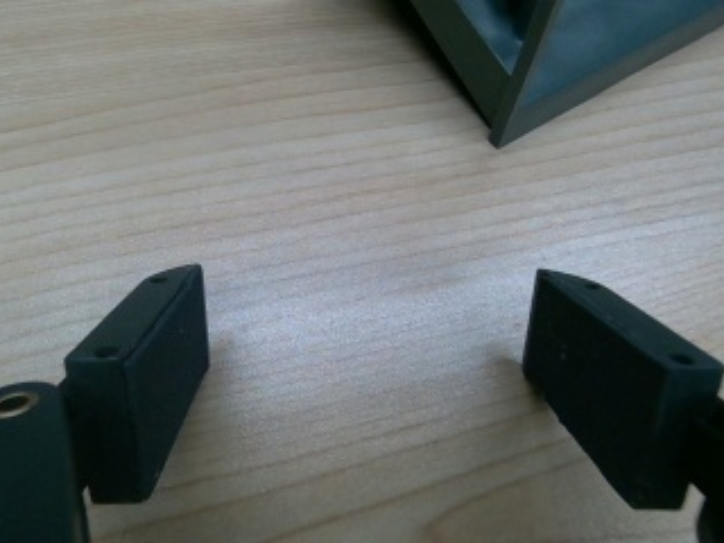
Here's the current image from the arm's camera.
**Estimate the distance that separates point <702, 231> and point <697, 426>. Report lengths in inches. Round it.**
Best guess: 3 in.

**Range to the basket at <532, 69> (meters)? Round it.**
Somewhere near 0.12 m.

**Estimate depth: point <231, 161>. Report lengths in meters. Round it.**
0.13 m, roughly.

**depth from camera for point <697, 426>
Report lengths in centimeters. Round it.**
7 cm or so.

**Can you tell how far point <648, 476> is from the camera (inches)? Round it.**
3 in, roughly.

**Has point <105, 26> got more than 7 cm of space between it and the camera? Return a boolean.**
True

